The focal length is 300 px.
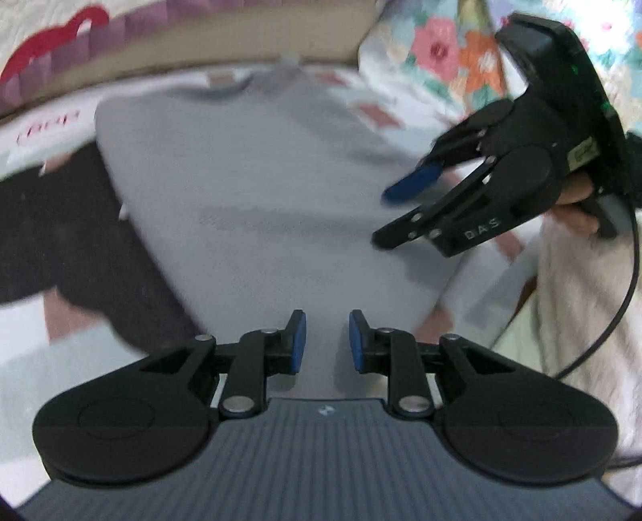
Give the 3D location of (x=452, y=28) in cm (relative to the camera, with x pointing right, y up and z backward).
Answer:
(29.3, 50.4, -50.7)

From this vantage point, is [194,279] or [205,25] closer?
[194,279]

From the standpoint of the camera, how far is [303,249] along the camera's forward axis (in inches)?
8.76

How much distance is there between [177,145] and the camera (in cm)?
25.8

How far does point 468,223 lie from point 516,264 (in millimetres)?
236

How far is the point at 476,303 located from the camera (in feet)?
0.823

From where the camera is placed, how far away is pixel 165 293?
18.2cm

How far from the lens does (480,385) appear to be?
0.061 meters

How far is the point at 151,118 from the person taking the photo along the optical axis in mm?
263

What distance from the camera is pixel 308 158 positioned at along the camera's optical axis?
28.6 centimetres

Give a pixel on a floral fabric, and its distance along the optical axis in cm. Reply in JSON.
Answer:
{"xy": [446, 47], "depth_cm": 54.3}

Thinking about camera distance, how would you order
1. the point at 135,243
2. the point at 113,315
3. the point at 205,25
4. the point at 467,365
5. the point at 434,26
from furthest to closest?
the point at 434,26, the point at 205,25, the point at 135,243, the point at 113,315, the point at 467,365

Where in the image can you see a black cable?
(626, 304)

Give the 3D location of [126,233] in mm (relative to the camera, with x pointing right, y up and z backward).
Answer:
(-155, 11, -199)

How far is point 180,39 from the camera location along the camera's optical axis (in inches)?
13.60

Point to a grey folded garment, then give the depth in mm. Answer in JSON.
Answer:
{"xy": [256, 209], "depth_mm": 233}

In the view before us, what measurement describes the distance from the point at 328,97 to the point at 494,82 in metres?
0.496

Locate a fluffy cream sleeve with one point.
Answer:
[582,304]

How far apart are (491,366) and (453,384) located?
14mm

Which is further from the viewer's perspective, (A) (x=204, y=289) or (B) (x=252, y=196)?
(B) (x=252, y=196)

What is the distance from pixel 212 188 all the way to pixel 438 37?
626 millimetres
